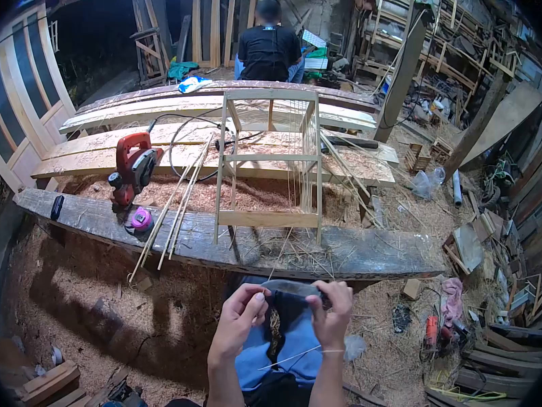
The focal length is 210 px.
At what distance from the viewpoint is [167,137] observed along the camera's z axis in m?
0.71

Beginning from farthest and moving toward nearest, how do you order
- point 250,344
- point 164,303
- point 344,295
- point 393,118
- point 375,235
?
point 393,118 → point 164,303 → point 375,235 → point 250,344 → point 344,295

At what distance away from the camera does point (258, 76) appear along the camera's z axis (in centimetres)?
139.5

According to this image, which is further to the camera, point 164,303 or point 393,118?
point 393,118

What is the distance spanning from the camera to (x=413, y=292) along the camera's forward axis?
90.6 cm

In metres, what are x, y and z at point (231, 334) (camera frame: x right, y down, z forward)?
(-0.057, 0.190, 0.254)

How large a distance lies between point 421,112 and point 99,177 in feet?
11.88

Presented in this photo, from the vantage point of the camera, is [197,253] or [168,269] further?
[168,269]

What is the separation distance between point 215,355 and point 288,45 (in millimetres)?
1677

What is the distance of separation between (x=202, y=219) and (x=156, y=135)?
474 mm

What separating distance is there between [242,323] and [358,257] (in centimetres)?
33.0

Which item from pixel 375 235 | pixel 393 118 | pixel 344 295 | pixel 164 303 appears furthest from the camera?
pixel 393 118

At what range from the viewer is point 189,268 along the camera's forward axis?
0.89 metres

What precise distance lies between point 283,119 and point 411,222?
118.1 centimetres

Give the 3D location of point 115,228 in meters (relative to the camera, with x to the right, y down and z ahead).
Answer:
(-0.443, 0.071, 0.467)

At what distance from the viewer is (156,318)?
768 millimetres

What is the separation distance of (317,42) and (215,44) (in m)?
1.57

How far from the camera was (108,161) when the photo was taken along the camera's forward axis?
652 millimetres

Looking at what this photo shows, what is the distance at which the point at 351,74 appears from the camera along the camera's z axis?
8.133 feet

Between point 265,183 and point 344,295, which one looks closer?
point 344,295

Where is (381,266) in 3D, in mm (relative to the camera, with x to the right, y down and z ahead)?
(280, 157, 458)

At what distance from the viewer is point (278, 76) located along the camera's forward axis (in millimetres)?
1417

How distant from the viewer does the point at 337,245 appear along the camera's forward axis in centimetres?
48.7
